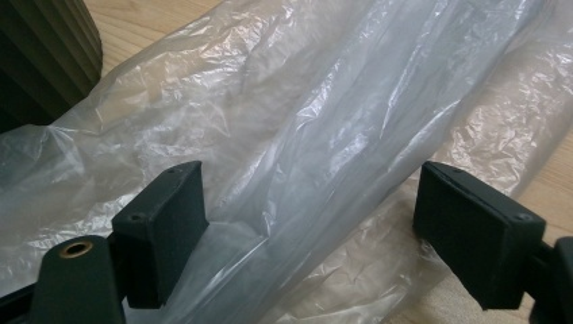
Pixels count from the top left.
[INFO] the surface at (x=308, y=286) range from camera: 93 mm.
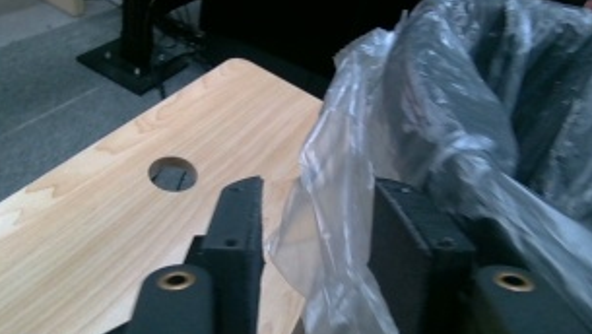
[INFO] the surface at (x=220, y=61) range from camera: 1637 mm.
